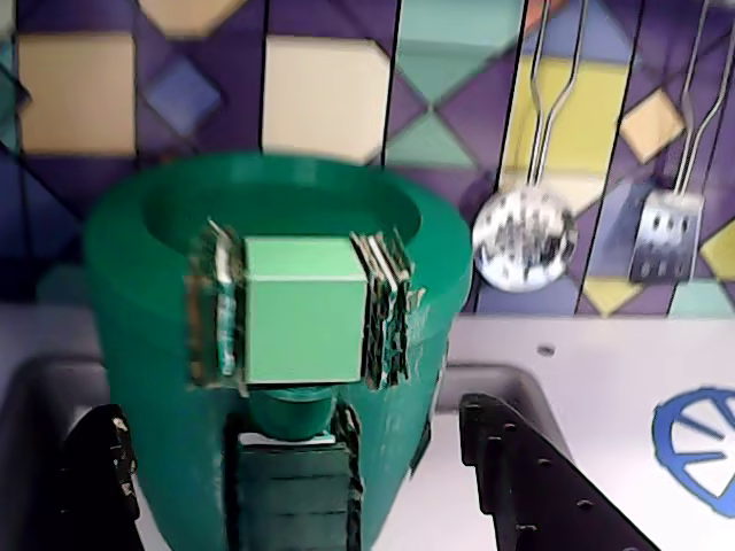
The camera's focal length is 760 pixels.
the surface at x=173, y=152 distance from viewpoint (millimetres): 364
